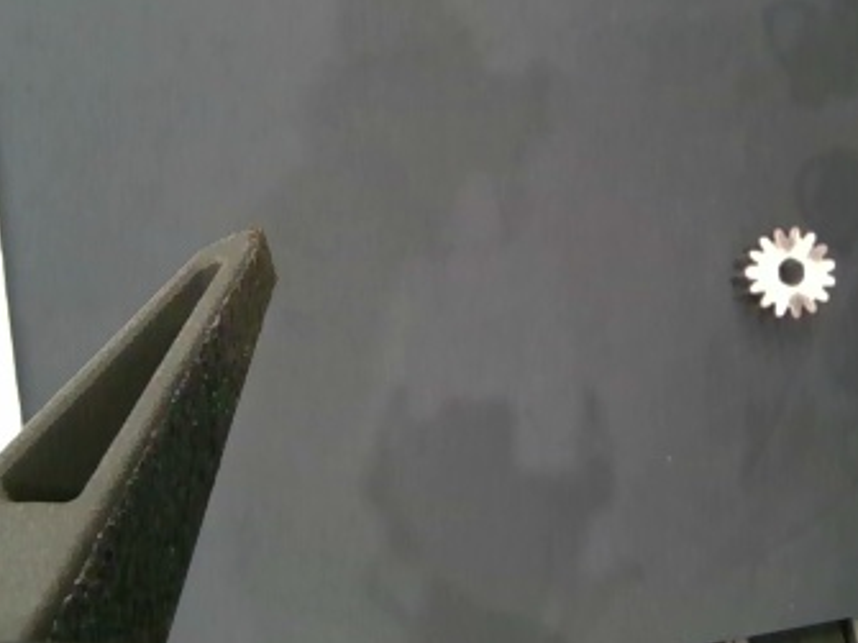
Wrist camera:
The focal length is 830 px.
Q1. How far off is the smaller gear at x=792, y=267 from whoever took this picture, in inches?
A1. about 18.5 inches

Q2. How about the smaller gear at x=792, y=267, does it exceed 4 inches across? (Y/N)
A2. N

